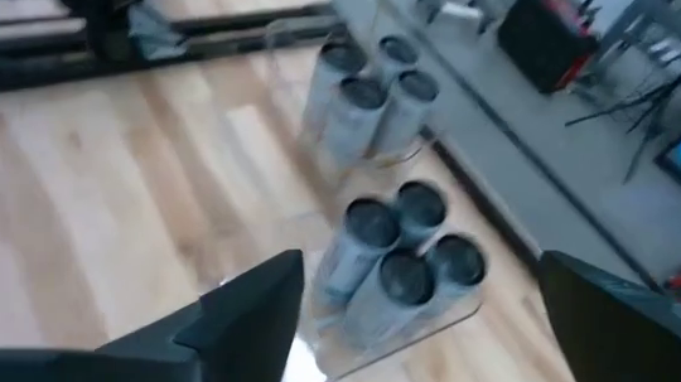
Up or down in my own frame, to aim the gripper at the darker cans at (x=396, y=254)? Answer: Down.
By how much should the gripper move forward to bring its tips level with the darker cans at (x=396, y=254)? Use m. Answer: 0.224 m forward.
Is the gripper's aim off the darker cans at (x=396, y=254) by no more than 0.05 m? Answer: No.
